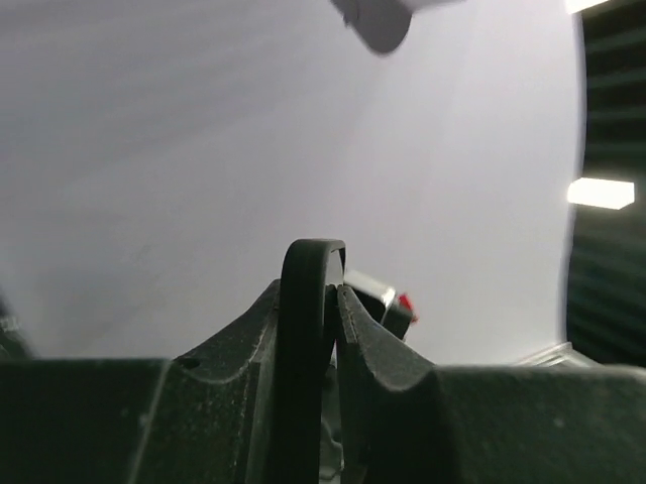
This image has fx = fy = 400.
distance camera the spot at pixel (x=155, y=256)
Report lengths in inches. about 23.2 inches
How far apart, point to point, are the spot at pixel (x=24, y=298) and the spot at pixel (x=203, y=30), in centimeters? about 45.3 centimeters
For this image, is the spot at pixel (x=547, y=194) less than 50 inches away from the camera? yes
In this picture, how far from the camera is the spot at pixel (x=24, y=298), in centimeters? about 55.4 centimeters
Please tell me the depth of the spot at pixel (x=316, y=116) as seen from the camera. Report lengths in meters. about 0.585 meters
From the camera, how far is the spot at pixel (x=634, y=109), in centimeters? about 184.8 centimeters
